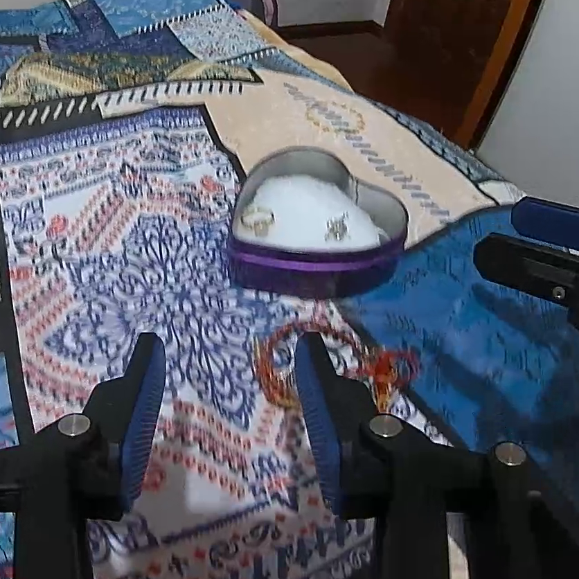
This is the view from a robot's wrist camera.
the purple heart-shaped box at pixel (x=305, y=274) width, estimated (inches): 3.7
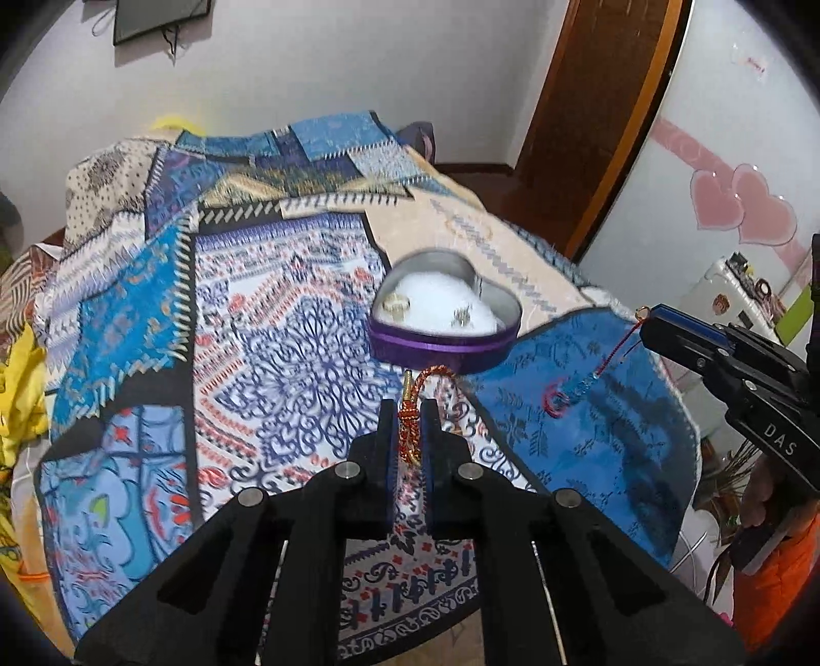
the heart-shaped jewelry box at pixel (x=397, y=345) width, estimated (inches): 3.7
